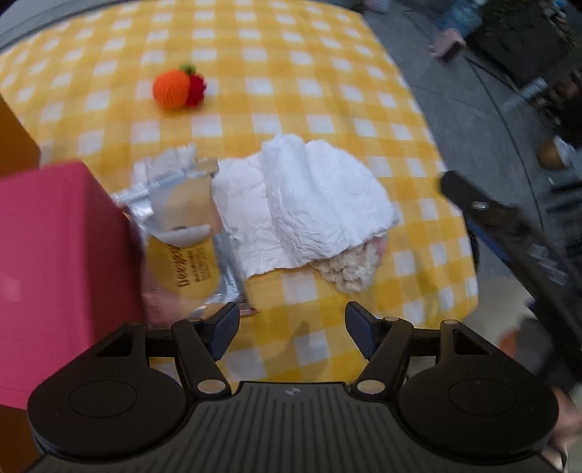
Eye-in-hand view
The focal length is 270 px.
<question>Identify whichever of the surface at (258, 416) and the surface at (207, 300) lies farther from the camera.</question>
<answer>The surface at (207, 300), by depth.</answer>
<question>If I'm looking through this camera, how far away is the surface at (403, 211)? Round it.</question>
<answer>The camera is 28 cm from the surface at (403, 211).</answer>
<question>How far is the surface at (311, 241) from where the picture was taken? Round it.</question>
<answer>Approximately 19 cm.</answer>
<question>what depth is the surface at (393, 79) at
Round it.</question>
<answer>34 cm.</answer>
